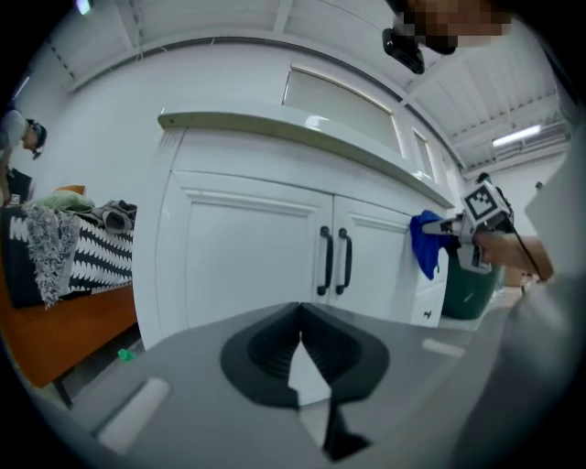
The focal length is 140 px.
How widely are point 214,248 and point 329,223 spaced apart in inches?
7.76

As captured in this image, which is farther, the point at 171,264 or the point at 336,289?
the point at 336,289

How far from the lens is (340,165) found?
26.3 cm

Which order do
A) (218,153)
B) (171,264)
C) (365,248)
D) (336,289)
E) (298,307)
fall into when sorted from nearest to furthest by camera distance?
(298,307)
(171,264)
(218,153)
(336,289)
(365,248)

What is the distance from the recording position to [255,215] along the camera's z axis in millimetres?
213

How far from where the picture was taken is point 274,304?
8.24 inches

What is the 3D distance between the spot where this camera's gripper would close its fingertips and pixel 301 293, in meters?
0.124

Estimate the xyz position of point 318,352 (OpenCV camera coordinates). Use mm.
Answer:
(16, 85, 80)

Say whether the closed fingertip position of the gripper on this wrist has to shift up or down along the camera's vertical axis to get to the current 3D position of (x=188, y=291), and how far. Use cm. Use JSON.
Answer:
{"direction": "down", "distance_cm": 3.6}

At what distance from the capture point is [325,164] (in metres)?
0.252

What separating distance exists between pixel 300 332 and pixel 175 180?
0.267 meters

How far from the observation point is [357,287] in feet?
0.845

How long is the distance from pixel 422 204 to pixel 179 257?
0.646 meters

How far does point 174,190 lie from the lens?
0.171 meters

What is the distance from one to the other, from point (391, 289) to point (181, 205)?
469 mm

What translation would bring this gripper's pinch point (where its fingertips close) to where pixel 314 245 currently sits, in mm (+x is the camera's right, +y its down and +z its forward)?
(25, -33, 127)

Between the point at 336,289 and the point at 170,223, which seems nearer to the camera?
the point at 170,223

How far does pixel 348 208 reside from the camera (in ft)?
0.859

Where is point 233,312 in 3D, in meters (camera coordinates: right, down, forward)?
(-0.098, 0.126, 0.189)

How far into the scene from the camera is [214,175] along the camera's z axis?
0.192 metres

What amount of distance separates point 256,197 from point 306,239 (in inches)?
4.23

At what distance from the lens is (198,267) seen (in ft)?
0.591

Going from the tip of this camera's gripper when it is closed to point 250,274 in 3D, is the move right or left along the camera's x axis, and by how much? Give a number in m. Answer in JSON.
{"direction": "left", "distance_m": 0.078}

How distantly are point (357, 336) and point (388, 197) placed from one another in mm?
353

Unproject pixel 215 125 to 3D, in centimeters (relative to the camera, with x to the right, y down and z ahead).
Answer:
(-14.0, -19.0, 18.4)

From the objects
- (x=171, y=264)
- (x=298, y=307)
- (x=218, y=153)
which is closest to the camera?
(x=298, y=307)
